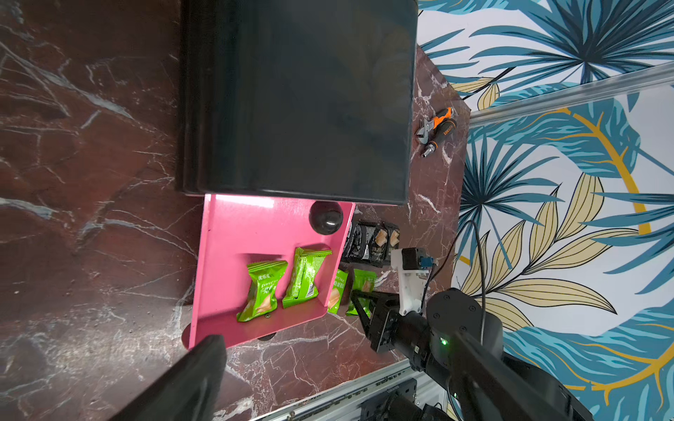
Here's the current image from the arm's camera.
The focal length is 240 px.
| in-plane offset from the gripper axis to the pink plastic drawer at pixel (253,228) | left by 9.1 cm, then down by 4.8 cm |
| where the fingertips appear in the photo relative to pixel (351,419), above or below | above |
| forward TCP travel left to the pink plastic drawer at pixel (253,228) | 16.3 cm |
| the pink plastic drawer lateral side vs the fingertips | left |
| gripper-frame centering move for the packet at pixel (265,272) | left by 7.9 cm, then down by 9.1 cm |
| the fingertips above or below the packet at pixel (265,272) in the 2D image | below |
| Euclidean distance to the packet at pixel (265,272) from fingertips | 18.8 cm |
